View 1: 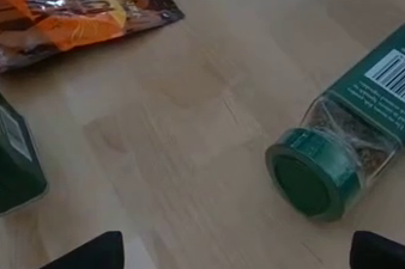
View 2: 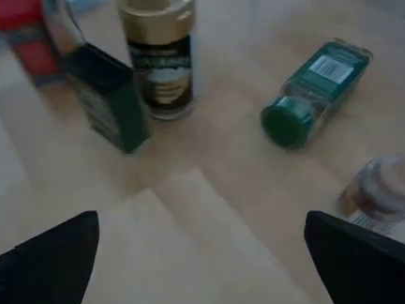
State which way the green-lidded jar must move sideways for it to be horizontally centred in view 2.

Left.

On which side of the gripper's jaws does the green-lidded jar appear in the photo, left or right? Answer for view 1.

Right.

